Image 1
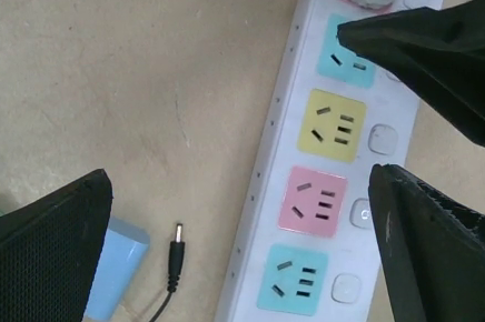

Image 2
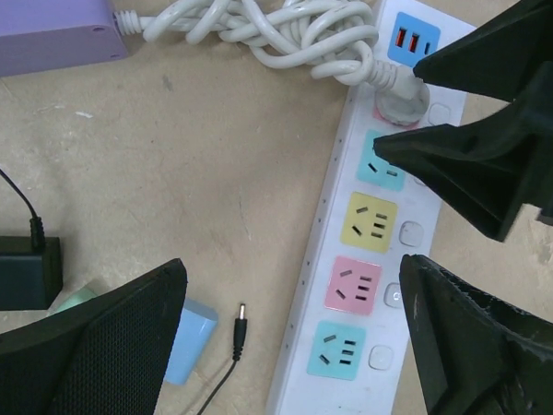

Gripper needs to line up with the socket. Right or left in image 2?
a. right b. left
a
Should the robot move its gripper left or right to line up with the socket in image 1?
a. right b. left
a
